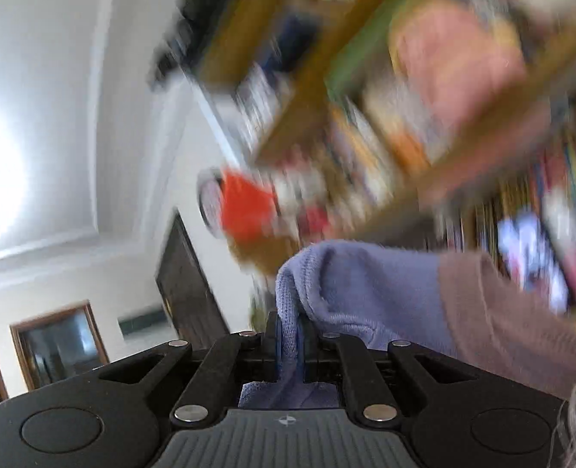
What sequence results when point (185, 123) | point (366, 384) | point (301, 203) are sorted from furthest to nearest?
point (185, 123) > point (301, 203) > point (366, 384)

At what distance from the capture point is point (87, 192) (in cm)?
235.4

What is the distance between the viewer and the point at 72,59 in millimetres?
1272

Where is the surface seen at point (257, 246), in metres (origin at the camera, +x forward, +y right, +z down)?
(0.654, -0.062, 0.025)

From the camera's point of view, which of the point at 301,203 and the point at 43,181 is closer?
the point at 301,203

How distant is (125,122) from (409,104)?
197.8 cm

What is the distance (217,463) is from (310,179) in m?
0.60

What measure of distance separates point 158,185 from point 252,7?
2131mm

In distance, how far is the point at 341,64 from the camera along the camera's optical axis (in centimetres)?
45.9

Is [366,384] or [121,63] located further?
[121,63]

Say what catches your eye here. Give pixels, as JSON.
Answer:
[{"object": "lilac garment", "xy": [365, 291]}, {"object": "mauve band", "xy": [510, 322]}, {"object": "dark doorway", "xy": [188, 283]}]

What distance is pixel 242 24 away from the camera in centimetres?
67.9

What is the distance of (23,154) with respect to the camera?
66.24 inches

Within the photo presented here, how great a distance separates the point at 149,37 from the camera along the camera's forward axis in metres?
1.35

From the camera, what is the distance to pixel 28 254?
105.37 inches

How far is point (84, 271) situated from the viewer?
3.05 meters

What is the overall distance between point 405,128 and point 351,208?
0.18 m

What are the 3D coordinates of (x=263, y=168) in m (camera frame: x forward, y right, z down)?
(0.686, -0.053, -0.142)
